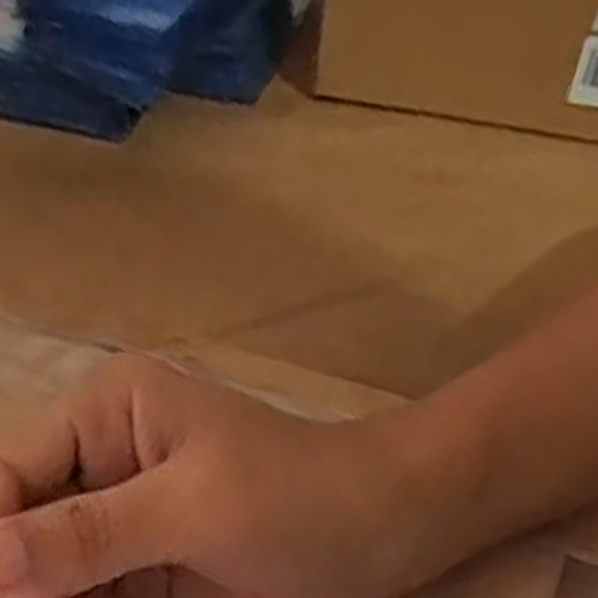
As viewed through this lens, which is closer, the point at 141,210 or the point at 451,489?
the point at 451,489

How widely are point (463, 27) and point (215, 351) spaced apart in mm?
191

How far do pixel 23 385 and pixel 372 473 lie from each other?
0.512ft

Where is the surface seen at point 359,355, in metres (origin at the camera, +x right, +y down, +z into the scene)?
(0.021, 0.021, 0.391)

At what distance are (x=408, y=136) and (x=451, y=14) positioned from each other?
0.052 meters

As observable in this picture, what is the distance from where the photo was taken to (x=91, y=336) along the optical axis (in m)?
0.391

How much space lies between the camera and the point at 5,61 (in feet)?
1.586

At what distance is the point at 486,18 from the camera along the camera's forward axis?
1.564 ft

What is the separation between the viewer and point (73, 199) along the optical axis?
0.449 meters

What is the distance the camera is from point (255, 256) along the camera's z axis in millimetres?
423

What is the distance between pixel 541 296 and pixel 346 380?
83 mm

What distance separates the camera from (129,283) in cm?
41.4

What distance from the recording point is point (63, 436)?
0.256 meters

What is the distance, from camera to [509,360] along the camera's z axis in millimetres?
309

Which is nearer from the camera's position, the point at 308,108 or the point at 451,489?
the point at 451,489

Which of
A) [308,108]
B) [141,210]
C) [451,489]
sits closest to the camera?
[451,489]

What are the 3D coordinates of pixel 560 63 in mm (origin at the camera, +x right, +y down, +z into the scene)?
(109, -98, 483)

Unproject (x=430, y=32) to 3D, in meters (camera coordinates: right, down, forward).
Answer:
(0.055, -0.114, 0.486)

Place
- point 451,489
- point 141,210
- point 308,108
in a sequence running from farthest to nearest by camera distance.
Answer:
1. point 308,108
2. point 141,210
3. point 451,489

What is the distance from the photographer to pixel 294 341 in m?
0.395

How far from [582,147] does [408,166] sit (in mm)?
84

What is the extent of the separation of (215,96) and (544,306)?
0.198 meters
